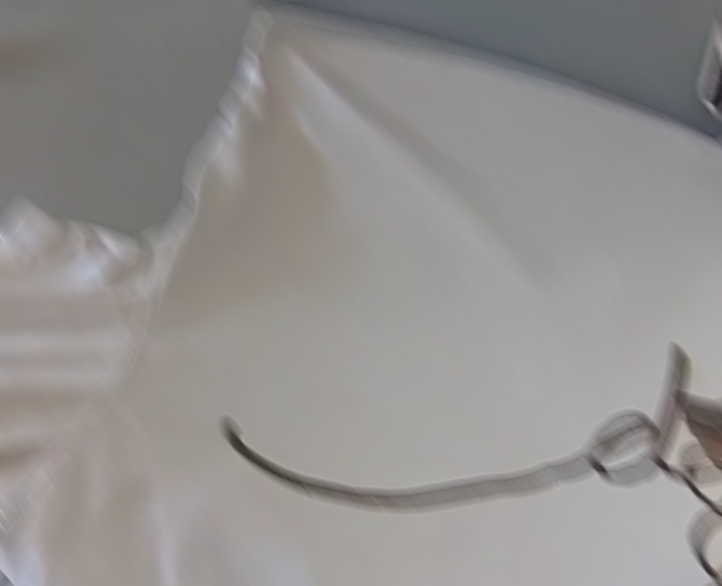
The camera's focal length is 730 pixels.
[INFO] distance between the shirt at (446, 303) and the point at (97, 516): 204 mm
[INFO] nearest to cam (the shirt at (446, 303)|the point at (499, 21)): the shirt at (446, 303)
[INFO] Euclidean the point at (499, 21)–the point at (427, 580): 541 mm
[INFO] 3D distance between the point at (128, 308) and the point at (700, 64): 546 mm
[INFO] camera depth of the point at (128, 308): 309 mm
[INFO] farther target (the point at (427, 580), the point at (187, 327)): the point at (187, 327)
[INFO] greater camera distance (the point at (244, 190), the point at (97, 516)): the point at (244, 190)
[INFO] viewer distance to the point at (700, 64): 596 mm
